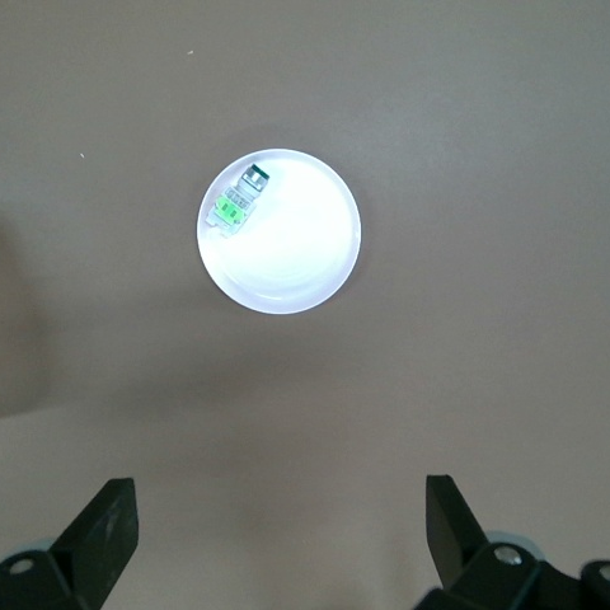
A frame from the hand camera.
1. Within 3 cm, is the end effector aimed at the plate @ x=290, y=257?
no
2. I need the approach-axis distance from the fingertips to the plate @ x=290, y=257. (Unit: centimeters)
42.3 cm forward.
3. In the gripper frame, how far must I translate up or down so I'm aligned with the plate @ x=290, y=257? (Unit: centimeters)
6.9 cm up.
